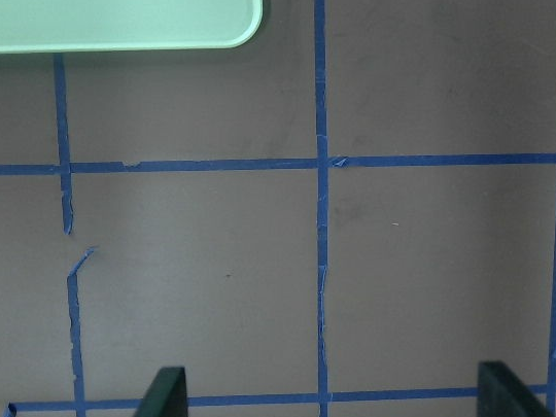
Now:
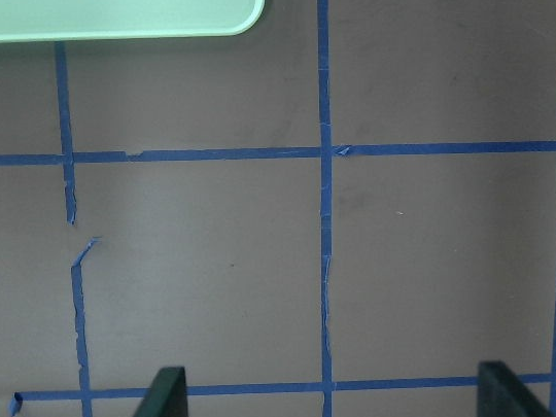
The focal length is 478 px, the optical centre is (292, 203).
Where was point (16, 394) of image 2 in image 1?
[11, 405]
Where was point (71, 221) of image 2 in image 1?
[68, 231]
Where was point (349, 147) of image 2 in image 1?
[346, 158]
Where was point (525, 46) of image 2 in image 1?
[519, 60]
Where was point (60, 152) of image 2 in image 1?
[57, 163]
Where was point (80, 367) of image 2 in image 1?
[75, 377]
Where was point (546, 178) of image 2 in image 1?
[540, 190]
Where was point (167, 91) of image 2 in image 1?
[165, 102]
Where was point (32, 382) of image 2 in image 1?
[26, 393]
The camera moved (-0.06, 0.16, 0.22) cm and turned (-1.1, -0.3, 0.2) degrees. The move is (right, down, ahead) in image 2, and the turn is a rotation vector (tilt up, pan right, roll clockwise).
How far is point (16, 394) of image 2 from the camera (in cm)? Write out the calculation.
Same point in image 1: (11, 405)
Lens distortion: small
Corrected for the turn = (11, 405) rotated by (1.1, 0.3, -0.2) degrees = (17, 395)
Disparity in x = 17 − 16 = 1 px, too small to triangulate
Estimated depth ≈ 48.9 cm
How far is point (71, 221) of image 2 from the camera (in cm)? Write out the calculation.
Same point in image 1: (68, 231)
Lens distortion: small
Corrected for the turn = (68, 231) rotated by (1.1, 0.3, -0.2) degrees = (71, 223)
Disparity in y = 223 − 221 = 2 px, too small to triangulate
Estimated depth ≈ 46.3 cm
